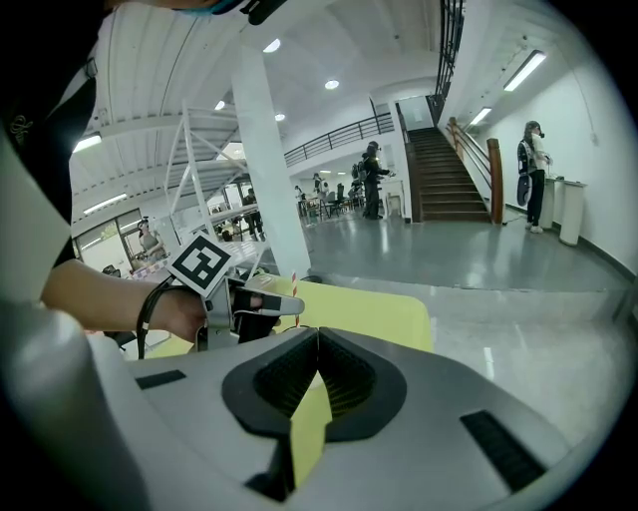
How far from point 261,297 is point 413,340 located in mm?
298

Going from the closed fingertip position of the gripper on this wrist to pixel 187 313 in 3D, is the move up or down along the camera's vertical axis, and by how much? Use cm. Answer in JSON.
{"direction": "down", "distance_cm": 2.3}

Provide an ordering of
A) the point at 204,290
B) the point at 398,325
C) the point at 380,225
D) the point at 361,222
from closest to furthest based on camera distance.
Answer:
the point at 204,290
the point at 398,325
the point at 380,225
the point at 361,222

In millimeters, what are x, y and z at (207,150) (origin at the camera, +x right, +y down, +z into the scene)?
(-1306, -1224, 1344)

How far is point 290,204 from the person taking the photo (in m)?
1.268

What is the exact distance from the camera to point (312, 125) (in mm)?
5906

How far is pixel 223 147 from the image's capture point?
4.616 feet

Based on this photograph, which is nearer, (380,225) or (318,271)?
(318,271)

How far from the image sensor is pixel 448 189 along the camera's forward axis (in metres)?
2.229

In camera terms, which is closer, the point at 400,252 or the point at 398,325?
the point at 398,325

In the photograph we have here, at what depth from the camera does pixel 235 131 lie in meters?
1.204

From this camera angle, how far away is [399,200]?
298.6 cm

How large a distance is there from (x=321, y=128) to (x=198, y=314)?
8182mm

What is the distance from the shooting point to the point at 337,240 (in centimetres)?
230.8

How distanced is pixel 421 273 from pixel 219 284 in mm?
1269

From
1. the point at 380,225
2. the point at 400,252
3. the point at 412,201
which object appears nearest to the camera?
the point at 400,252

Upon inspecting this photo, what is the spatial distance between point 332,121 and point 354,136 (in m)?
1.346

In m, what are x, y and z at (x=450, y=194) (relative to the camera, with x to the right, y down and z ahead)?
(2.451, -1.091, 2.149)

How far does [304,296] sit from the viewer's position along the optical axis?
482 mm

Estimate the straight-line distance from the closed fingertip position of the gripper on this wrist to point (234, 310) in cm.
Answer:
12.3

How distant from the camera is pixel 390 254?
1.466m

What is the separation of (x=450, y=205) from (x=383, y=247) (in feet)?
5.846

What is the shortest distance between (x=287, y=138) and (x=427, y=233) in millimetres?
8171

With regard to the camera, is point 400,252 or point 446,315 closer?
point 446,315

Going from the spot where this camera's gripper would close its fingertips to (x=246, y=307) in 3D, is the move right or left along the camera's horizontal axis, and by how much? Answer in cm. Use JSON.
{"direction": "left", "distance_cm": 8.6}

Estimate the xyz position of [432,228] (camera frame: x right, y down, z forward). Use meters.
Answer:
(1.668, -0.364, 1.873)

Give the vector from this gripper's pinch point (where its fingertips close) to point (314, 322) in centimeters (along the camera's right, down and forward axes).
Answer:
(-0.1, 12.8, 26.3)
